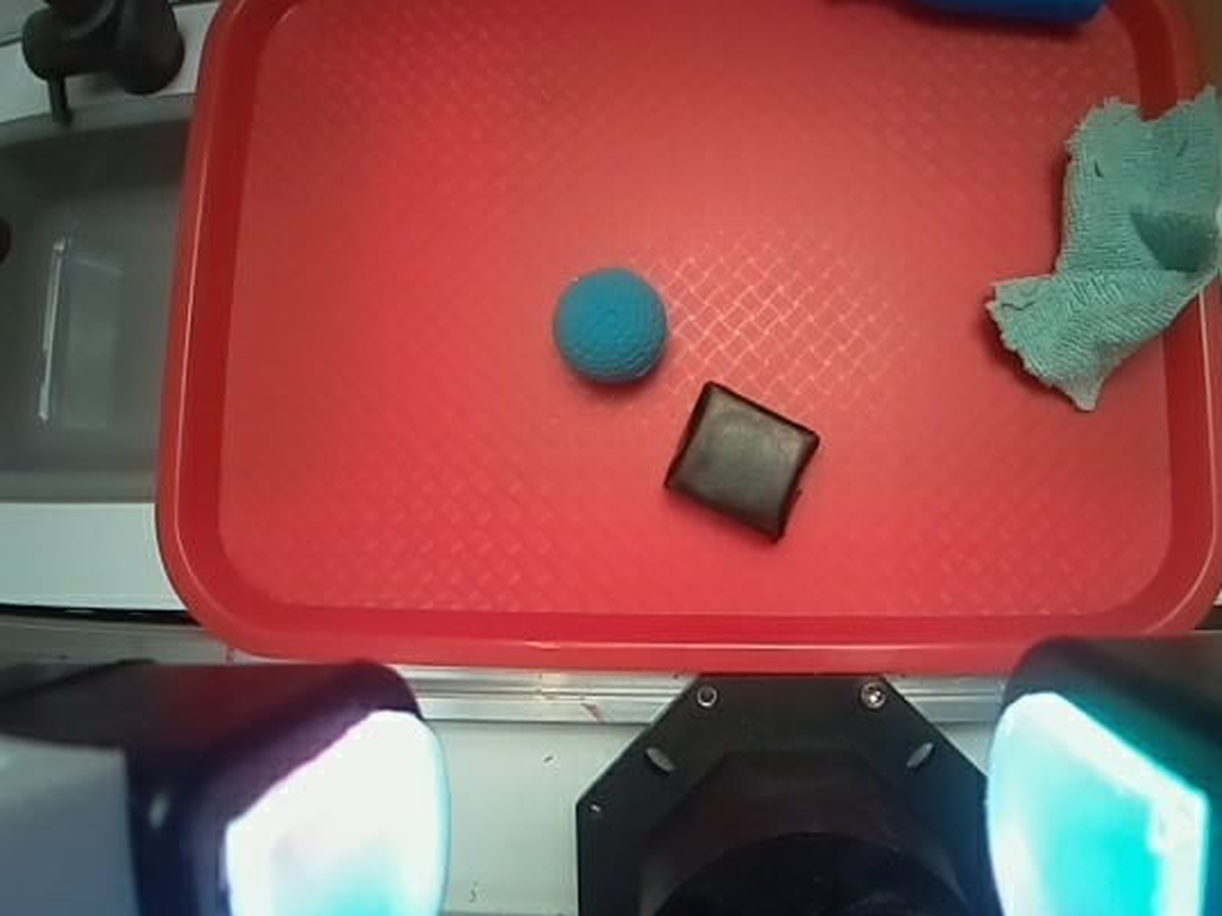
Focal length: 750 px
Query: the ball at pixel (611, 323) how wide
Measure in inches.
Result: approx. 1.6 inches
